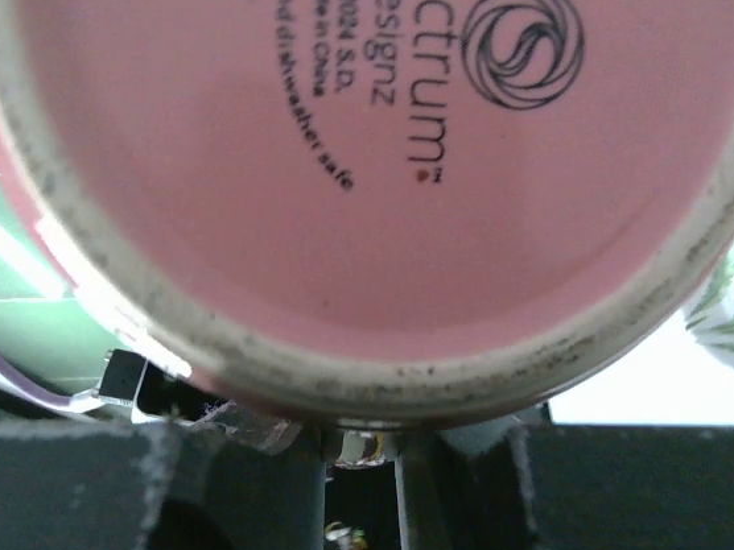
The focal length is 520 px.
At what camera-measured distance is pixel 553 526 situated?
27 millimetres

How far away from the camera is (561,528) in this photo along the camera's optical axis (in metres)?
0.027

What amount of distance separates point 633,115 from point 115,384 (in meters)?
0.221

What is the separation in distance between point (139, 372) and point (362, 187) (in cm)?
20.3

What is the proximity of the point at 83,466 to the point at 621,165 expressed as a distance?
0.057m

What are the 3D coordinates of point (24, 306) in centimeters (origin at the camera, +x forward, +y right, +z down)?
(211.2, -141.2, 13.0)

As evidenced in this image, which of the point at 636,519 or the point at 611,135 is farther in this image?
the point at 611,135

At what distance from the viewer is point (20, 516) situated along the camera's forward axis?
0.100 ft

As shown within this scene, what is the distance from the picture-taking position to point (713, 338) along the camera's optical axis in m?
0.246

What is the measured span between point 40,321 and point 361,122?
249.0 cm

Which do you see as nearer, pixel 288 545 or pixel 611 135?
pixel 288 545

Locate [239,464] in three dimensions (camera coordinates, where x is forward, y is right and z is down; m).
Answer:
(0.034, -0.008, 0.012)

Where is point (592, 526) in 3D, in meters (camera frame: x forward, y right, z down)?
(0.027, 0.012, 0.013)

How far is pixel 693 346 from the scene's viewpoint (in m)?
0.276

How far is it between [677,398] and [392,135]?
0.307 m

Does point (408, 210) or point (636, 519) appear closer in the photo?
point (636, 519)

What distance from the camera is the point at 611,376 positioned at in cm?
36.2

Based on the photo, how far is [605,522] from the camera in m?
0.027

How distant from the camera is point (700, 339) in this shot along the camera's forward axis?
24.9 cm

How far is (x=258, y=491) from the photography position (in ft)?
0.103
